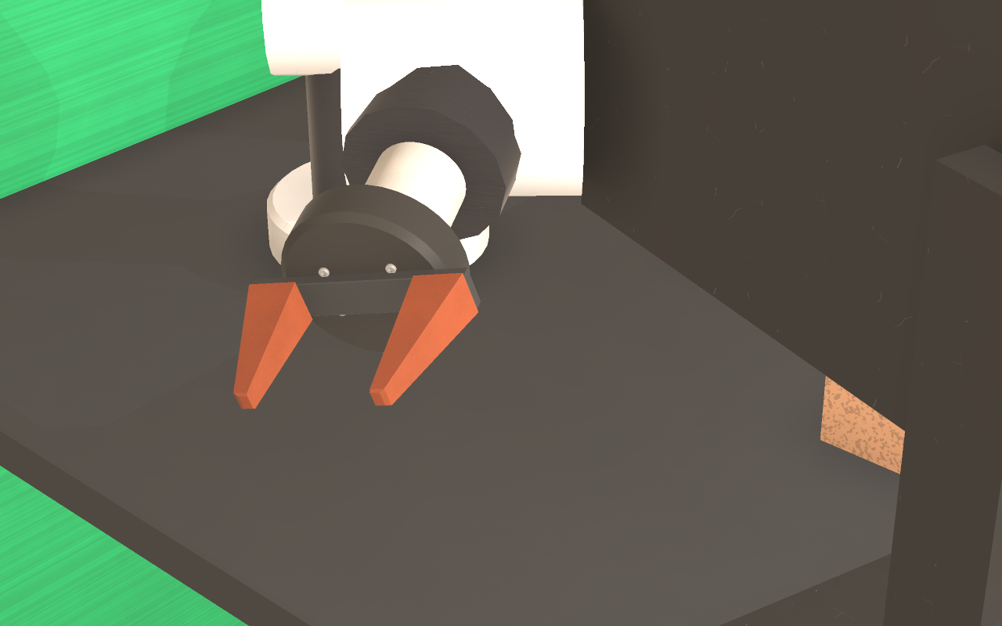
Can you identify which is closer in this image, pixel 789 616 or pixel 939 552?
pixel 939 552

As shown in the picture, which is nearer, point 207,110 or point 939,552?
point 939,552

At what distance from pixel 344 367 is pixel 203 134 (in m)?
0.34

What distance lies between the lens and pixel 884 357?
868mm

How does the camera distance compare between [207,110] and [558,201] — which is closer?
[558,201]

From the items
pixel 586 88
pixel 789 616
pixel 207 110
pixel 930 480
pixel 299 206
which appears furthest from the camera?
pixel 207 110

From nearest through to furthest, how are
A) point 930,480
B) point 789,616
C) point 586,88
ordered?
1. point 930,480
2. point 789,616
3. point 586,88

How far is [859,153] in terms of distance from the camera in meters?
0.84

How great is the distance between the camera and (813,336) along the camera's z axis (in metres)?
0.91

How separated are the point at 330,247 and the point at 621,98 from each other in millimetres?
184

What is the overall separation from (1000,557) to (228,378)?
50.7 cm

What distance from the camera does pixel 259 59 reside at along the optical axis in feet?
4.90

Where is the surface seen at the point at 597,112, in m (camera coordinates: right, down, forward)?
(0.049, -0.102, 1.019)

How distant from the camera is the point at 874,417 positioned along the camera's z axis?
1067 millimetres

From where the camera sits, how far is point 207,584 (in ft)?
3.35

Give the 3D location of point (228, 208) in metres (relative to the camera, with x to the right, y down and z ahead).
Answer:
(-0.182, -0.070, 1.344)

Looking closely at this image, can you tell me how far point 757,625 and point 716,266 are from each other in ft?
0.56

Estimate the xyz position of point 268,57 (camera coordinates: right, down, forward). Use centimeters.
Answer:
(-13.8, -15.1, 118.7)

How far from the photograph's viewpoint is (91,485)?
1.07m

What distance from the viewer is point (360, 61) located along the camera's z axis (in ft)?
3.17

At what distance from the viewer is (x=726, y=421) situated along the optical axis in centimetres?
111.6

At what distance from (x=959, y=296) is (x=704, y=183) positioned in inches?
8.03

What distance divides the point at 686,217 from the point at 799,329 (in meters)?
0.09
